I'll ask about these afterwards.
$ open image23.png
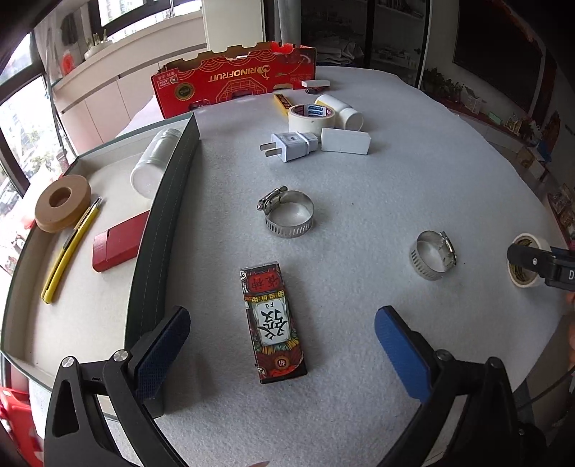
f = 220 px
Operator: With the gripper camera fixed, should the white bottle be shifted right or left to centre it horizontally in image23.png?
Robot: Right.
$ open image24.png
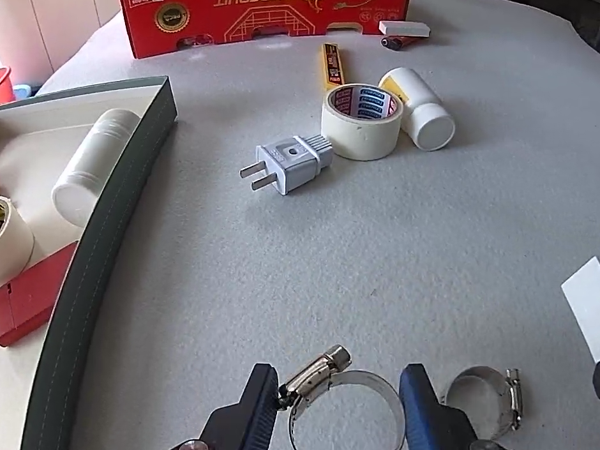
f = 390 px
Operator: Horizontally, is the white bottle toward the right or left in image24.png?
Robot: Right.
